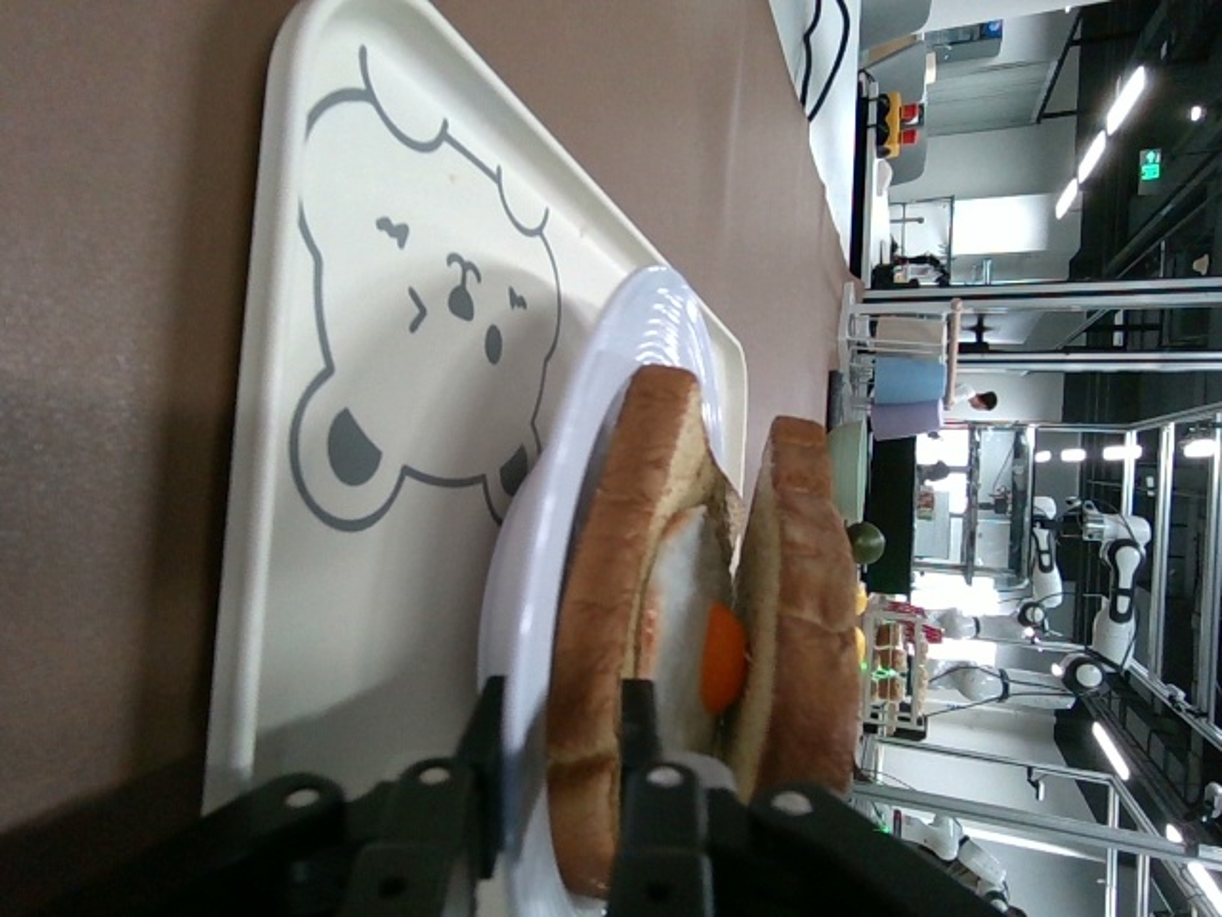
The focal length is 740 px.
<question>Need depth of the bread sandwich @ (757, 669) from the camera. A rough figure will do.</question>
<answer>Approximately 174 mm.</answer>
